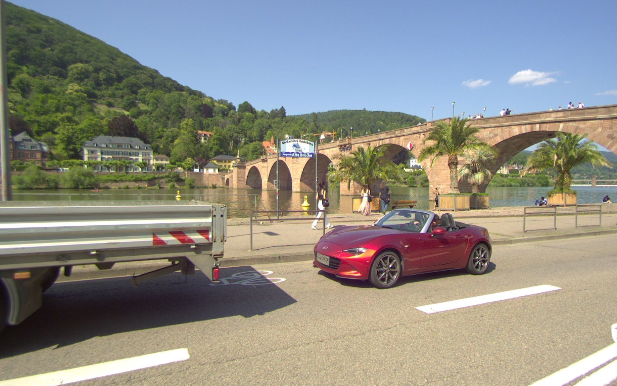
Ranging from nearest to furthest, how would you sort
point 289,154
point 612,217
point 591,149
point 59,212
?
point 59,212 < point 289,154 < point 612,217 < point 591,149

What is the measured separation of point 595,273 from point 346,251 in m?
4.98

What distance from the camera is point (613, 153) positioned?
113 ft

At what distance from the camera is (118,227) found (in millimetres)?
3222

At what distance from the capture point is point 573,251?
879 centimetres

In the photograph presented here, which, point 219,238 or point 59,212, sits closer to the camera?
point 219,238

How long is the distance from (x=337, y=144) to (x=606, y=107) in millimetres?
50372

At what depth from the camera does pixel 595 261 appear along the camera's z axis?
754cm

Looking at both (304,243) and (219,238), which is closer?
(219,238)

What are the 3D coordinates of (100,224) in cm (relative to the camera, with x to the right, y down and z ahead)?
(-201, 30, 319)

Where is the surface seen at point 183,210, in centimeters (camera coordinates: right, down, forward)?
(-222, 30, 585)

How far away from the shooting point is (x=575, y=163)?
80.2 ft

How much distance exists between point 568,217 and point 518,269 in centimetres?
1291

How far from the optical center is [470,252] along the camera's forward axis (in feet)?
21.0

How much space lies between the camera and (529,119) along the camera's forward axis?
4166 cm

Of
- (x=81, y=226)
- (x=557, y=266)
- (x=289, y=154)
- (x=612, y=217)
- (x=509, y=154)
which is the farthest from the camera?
(x=509, y=154)

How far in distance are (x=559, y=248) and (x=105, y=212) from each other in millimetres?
10906

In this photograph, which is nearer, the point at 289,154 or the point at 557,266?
the point at 557,266

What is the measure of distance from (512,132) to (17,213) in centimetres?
5051

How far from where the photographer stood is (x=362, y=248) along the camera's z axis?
5.46m

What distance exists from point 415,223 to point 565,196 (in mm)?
24603

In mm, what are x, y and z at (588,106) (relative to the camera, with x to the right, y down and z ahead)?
(30762, -9058, 36487)

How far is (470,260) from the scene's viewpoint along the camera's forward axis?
20.7ft
